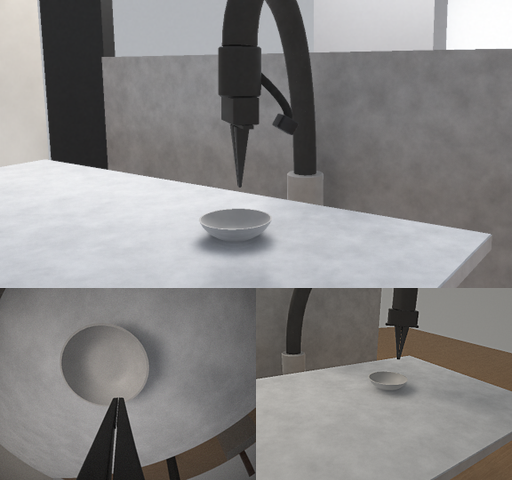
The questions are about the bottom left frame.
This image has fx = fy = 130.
Of the two, the bowl located at (104, 364) and the point at (92, 324), the one nearest the camera is the point at (92, 324).
The camera depth at the point at (32, 362) is 19.1 cm.
The actual distance between the point at (191, 454) and the bowl located at (104, 364) is close to 249.1 cm.
The segment joining the point at (125, 338) and the point at (32, 362) has a length of 18.4 cm.
The distance between the lens and the point at (50, 295) is 13.4 cm.
In this image, the depth of the point at (9, 419) is roughly 29.4 cm.
The depth of the point at (191, 454) is 190.0 cm.
